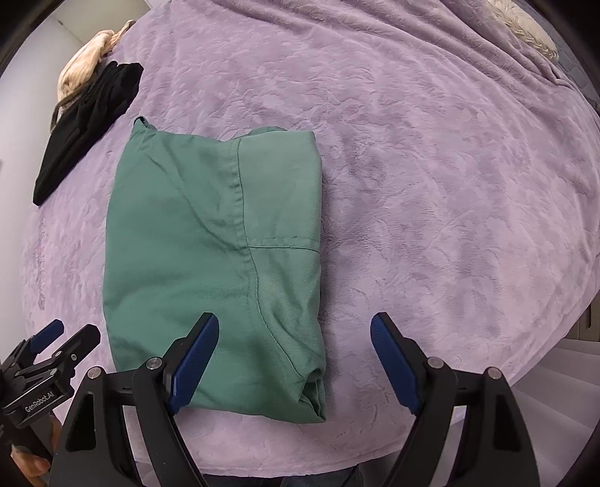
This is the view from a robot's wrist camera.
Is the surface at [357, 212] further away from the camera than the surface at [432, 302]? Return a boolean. true
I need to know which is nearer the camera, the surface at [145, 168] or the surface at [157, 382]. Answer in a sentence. Between the surface at [157, 382] and the surface at [145, 168], the nearer to the camera turns out to be the surface at [157, 382].
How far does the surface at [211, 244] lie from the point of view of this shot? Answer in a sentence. The surface at [211, 244] is at a depth of 17.2 centimetres.
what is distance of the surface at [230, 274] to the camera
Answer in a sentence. The distance between the lens and the surface at [230, 274] is 16.5 centimetres.
